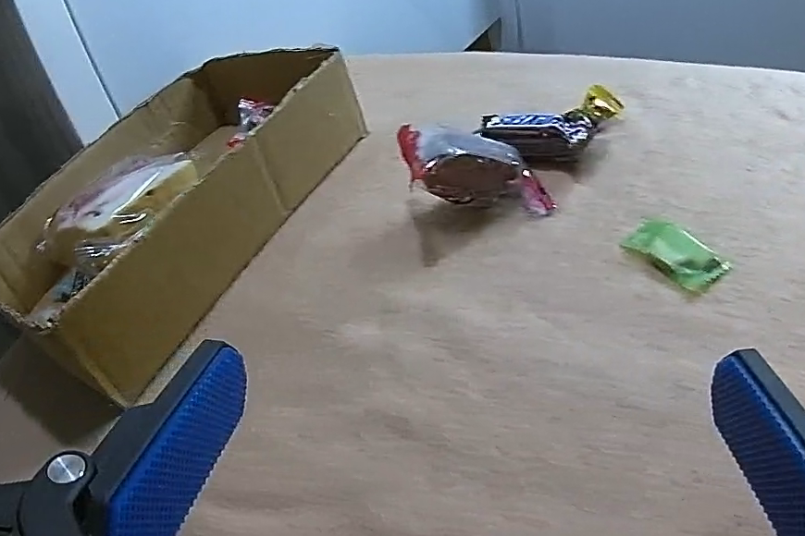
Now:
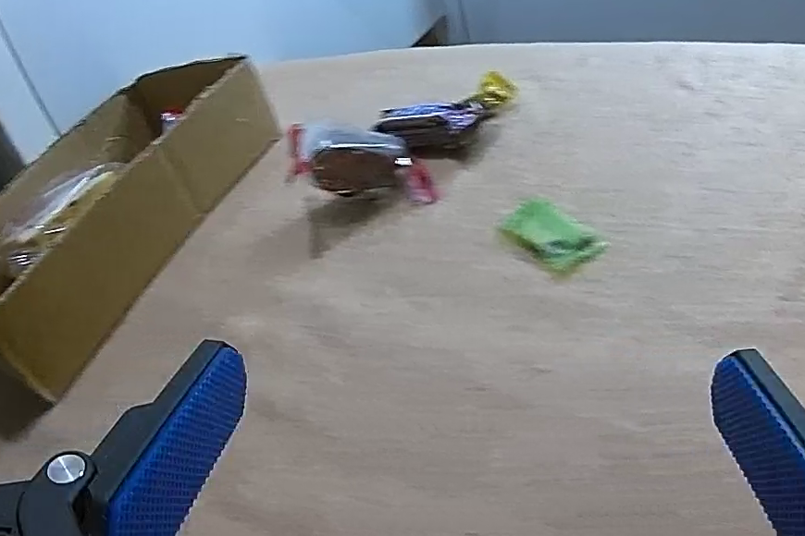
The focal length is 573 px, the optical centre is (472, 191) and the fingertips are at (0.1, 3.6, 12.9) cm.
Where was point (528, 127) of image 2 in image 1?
[636, 144]
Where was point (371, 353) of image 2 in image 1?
[509, 368]
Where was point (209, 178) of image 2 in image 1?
[298, 174]
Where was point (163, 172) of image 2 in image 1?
[254, 165]
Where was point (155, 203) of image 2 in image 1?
[244, 198]
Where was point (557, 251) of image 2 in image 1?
[687, 272]
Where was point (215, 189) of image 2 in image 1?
[302, 186]
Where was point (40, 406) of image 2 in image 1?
[109, 410]
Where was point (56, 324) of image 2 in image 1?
[133, 323]
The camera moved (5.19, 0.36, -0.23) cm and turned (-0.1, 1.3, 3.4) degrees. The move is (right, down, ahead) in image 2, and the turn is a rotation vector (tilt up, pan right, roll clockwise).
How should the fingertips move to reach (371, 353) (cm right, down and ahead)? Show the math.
Match in image 1: (509, 368)
Lens distortion: small
With the camera's turn undone = (509, 368) rotated by (0.1, -1.3, -3.4) degrees = (506, 365)
Shift in x = 506 − 371 = 135 px
Pixels from centre = 506 − 472 = 34 px
Depth = (focal length × move right − pixels from centre × move ahead) ÷ shift = (573 × 5.19 − 34 × (-0.23)) ÷ 135 = (2973.87 − (-7.82)) ÷ 135 = 2981.69 ÷ 135 = 22.1 cm
Right of the camera ≈ -4.1 cm
Down from the camera ≈ 6.5 cm
From the fingertips = (right, down, depth) − fingertips = (-4.1, 6.5, 22.1) − (0.1, 3.6, 12.9) = (-4.2, 2.9, 9.2) cm
Between the fingers? no
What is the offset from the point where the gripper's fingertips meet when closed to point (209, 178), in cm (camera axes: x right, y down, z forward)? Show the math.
Match in image 1: (298, 174)
Lens distortion: too large to triangulate
Depth ≈ 32.9 cm
Right of the camera ≈ -16.3 cm
Down from the camera ≈ -0.8 cm
From the fingertips = (right, down, depth) − fingertips = (-16.3, -0.8, 32.9) − (0.1, 3.6, 12.9) = (-16.4, -4.4, 20.0) cm
Between the fingers? no
